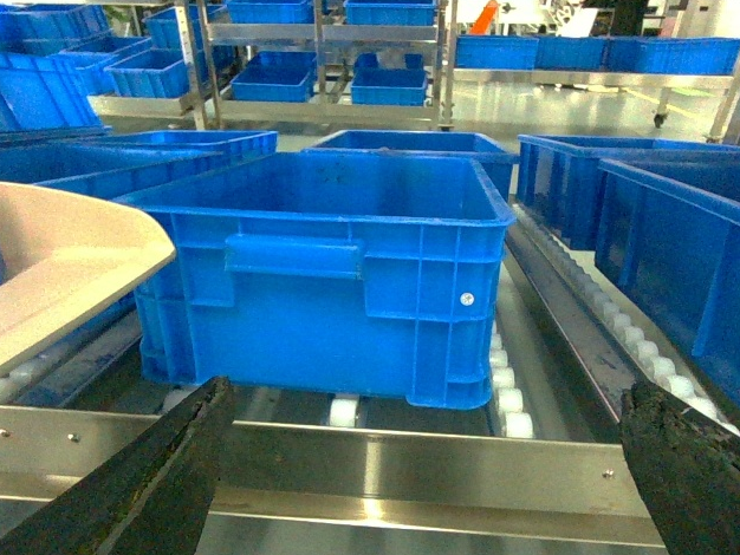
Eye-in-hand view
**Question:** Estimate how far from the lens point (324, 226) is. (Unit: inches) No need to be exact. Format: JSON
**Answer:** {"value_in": 14}

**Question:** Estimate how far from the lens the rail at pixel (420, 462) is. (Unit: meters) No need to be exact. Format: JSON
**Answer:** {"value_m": 0.35}

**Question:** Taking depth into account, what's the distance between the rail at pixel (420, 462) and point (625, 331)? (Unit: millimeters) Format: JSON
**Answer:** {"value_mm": 324}

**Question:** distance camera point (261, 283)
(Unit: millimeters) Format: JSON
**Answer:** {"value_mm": 377}

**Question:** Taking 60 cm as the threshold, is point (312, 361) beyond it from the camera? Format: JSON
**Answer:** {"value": false}

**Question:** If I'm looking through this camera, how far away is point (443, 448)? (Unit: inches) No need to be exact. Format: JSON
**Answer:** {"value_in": 14}

